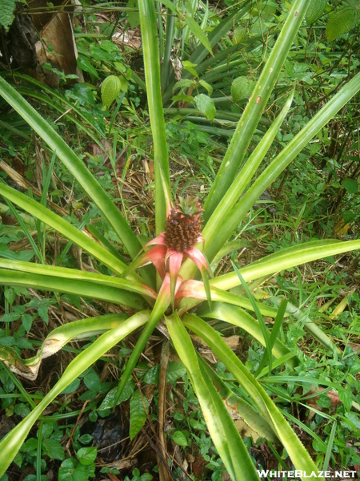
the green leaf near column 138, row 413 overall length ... 3.6 inches
